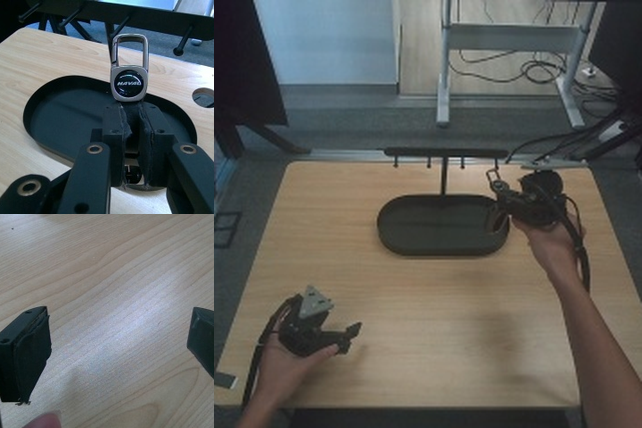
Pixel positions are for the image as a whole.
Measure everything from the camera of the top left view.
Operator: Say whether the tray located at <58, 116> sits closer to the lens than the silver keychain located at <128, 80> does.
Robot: no
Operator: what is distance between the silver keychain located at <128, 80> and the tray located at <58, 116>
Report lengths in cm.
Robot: 27.4 cm
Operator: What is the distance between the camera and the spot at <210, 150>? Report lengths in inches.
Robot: 11.6 in
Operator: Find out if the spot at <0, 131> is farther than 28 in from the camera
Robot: no
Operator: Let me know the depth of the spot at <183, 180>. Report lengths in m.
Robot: 0.061 m
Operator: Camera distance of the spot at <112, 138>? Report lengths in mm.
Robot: 78 mm
